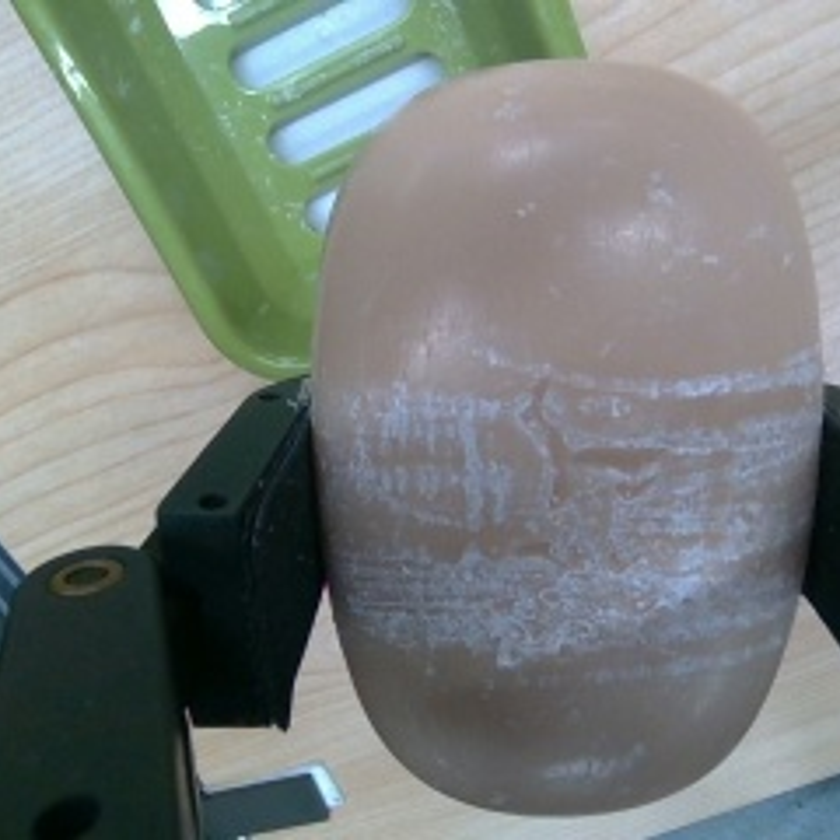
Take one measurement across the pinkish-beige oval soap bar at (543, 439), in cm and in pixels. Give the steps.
Physical size ~ 4.8 cm
Edges: (316, 439), (817, 439)
Apparent size = 817 - 316 = 501 px
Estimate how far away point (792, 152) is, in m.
0.180
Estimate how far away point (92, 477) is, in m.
0.213
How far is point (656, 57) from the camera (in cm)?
17.3
